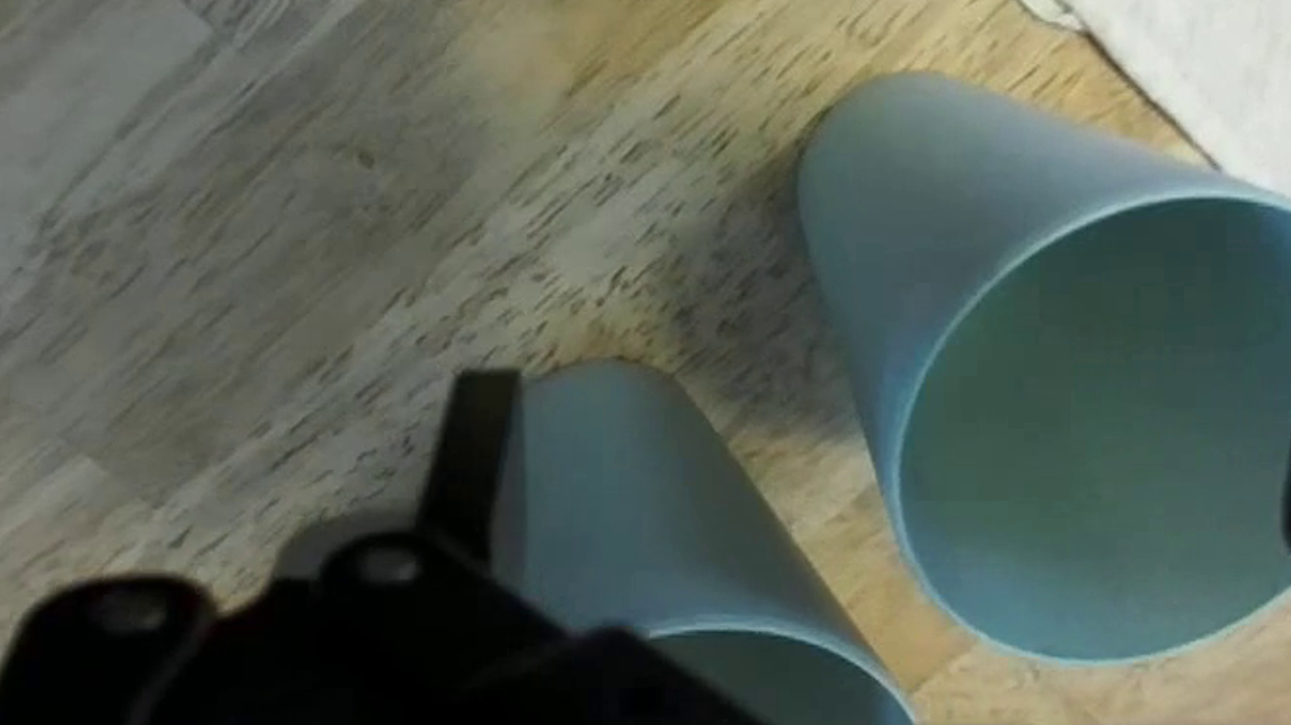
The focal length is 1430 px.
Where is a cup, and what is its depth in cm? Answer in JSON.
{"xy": [1089, 301], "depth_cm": 30.8}
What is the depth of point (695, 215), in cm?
34.6
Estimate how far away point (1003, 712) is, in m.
0.422
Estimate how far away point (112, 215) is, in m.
0.324
